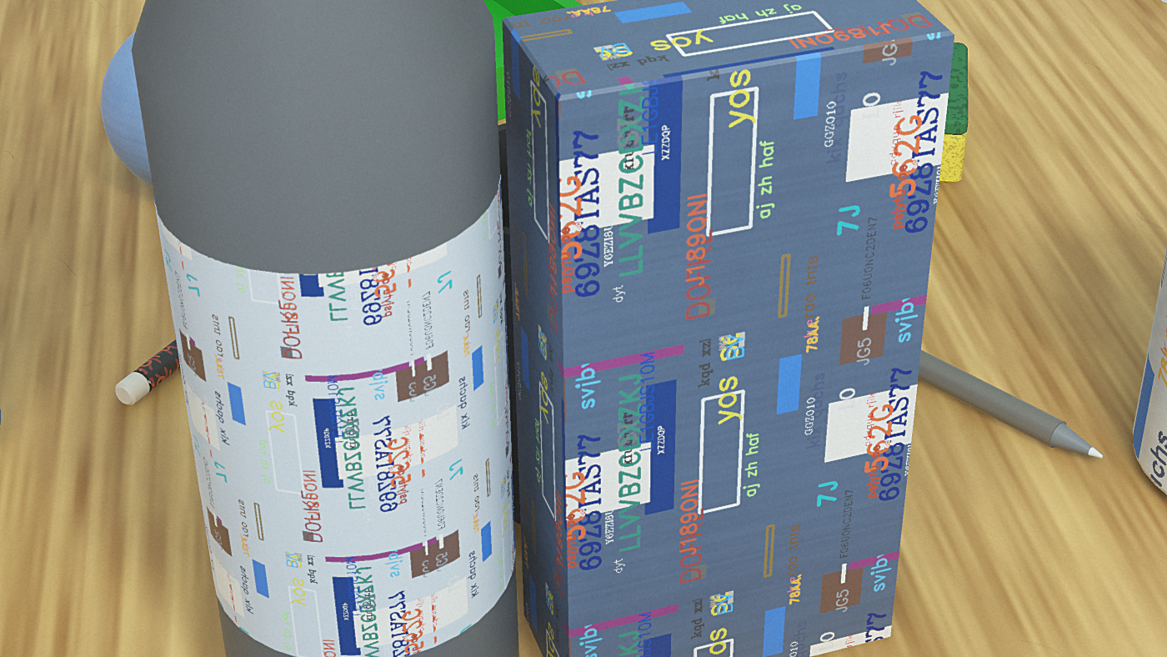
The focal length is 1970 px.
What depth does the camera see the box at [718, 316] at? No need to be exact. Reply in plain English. Somewhere near 45 cm.
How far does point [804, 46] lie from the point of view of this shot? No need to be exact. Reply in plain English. Somewhere near 42 cm.
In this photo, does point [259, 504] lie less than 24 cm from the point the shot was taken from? nope
